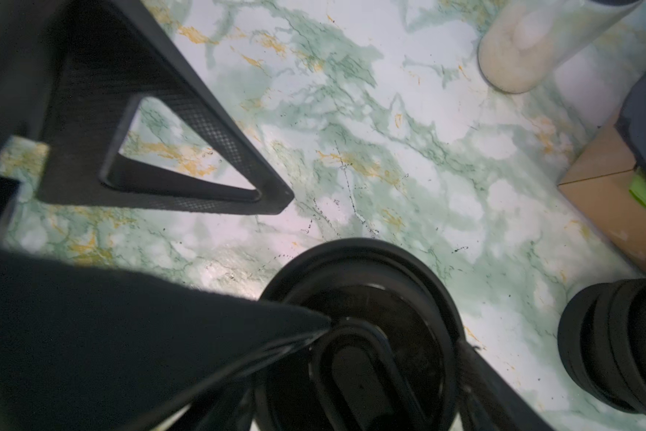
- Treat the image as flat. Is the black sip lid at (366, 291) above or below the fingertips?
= above
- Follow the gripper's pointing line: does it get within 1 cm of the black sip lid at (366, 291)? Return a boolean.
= false
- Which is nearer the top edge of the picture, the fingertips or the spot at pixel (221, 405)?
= the fingertips
